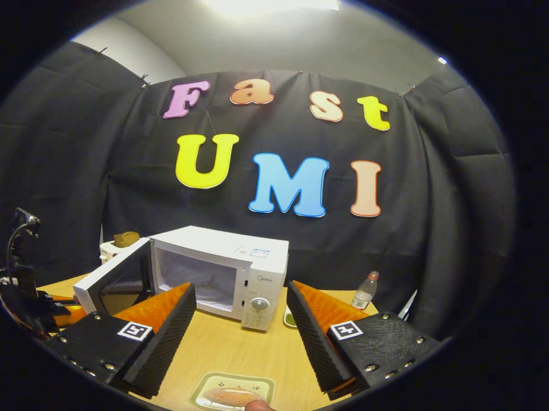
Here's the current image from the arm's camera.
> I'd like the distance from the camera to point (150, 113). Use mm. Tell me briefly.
Roughly 897 millimeters.
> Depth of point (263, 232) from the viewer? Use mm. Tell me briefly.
Estimated at 834 millimeters.
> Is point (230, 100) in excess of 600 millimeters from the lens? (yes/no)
yes
